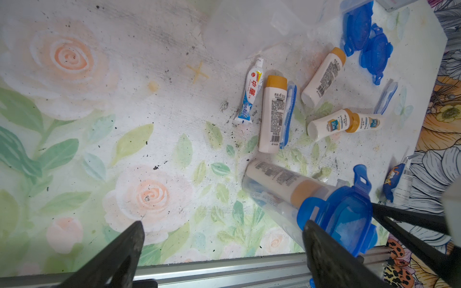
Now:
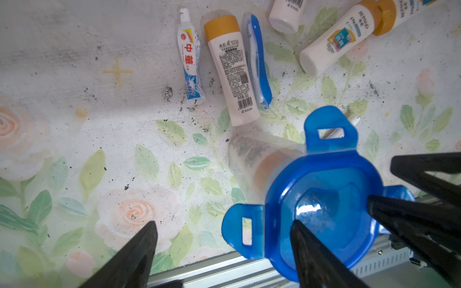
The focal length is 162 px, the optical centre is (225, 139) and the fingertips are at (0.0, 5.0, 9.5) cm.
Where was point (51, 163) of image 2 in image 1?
[99, 116]
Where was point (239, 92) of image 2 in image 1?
[275, 129]
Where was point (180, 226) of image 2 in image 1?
[183, 221]
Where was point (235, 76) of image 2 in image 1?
[277, 118]
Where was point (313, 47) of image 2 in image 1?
[319, 122]
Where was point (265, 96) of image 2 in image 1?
[285, 140]
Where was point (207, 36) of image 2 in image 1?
[268, 83]
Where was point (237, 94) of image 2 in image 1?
[273, 130]
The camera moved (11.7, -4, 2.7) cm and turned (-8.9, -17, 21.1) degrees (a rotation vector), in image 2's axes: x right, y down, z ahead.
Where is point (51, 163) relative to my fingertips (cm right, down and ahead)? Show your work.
Same point in image 1: (99, 116)
Lens distortion: small
Corrected for the turn = (99, 116) rotated by (8.9, 17, -21.1) degrees = (158, 128)
Shift in x = 158 - 51 = 107 px
Pixels from centre = 158 - 225 = -67 px
Depth = (focal length × move right - pixels from centre × move ahead) / shift = (162 × 11.7 - (-67) × 2.7) / 107 = (1895.4 - (-180.9)) / 107 = 2076.3 / 107 = 19.4 cm
Right of the camera = (x - centre x) × depth / focal length = (51 - 225) × 19.4 / 162 = -20.8 cm
Down from the camera = (y - centre y) × depth / focal length = (163 - 139) × 19.4 / 162 = 2.9 cm
Offset = (right, down, depth) - fingertips = (-20.8, 2.9, 19.4) - (0.0, 5.0, 9.5) = (-20.8, -2.1, 9.9) cm
Between the fingers? no
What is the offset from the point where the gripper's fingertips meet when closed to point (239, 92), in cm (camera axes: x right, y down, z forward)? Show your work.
Same point in image 1: (275, 129)
Lens distortion: small
Corrected for the turn = (275, 129) rotated by (8.9, 17, -21.1) degrees = (323, 70)
Shift in x = 323 - 239 = 84 px
Pixels from centre = 323 - 225 = 98 px
Depth = (focal length × move right - pixels from centre × move ahead) / shift = (162 × 11.7 - 98 × 2.7) / 84 = (1895.4 - 264.6) / 84 = 1630.8 / 84 = 19.4 cm
Right of the camera ≈ 1.7 cm
Down from the camera ≈ -5.3 cm
Offset = (right, down, depth) - fingertips = (1.7, -5.3, 19.4) - (0.0, 5.0, 9.5) = (1.7, -10.3, 9.9) cm
Between the fingers? no
